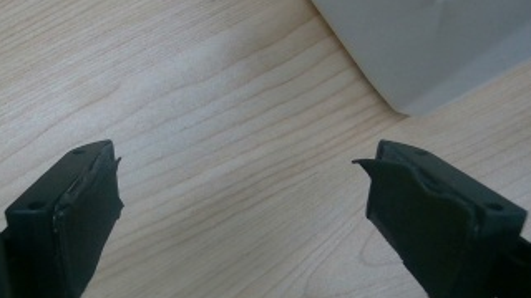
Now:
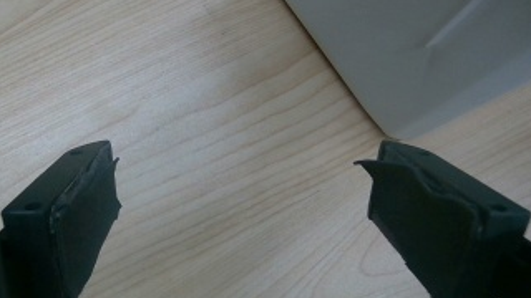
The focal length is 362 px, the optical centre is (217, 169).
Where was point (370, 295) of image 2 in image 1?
[371, 286]
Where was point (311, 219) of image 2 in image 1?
[307, 203]
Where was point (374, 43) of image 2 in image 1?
[377, 4]
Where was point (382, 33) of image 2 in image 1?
out of view
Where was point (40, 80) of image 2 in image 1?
[17, 56]
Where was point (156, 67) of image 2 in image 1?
[140, 39]
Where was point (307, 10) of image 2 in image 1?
out of view
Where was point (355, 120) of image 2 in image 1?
[360, 93]
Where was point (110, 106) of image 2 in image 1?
[90, 83]
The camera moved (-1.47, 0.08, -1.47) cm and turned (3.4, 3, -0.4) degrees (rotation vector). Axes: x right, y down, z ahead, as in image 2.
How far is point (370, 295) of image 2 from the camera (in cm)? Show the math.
Same point in image 1: (371, 286)
Lens distortion: small
Without the rotation = (371, 286) rotated by (-3.4, -3, 0.4) degrees = (351, 309)
Disparity in x = 351 - 370 = -19 px
Pixels from centre = 351 - 217 = 134 px
Depth = (focal length * move right - pixels from centre * move ahead) / disparity = (362 * (-1.47) - 134 * (-1.47)) / (-19) = (-532.14 - (-196.98)) / (-19) = -335.16 / (-19) = 17.6 cm
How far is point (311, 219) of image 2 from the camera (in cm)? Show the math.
Same point in image 1: (307, 203)
Lens distortion: small
Without the rotation = (307, 203) rotated by (-3.4, -3, 0.4) degrees = (287, 225)
Disparity in x = 287 - 311 = -24 px
Pixels from centre = 287 - 217 = 70 px
Depth = (focal length * move right - pixels from centre * move ahead) / disparity = (362 * (-1.47) - 70 * (-1.47)) / (-24) = (-532.14 - (-102.9)) / (-24) = -429.24 / (-24) = 17.9 cm
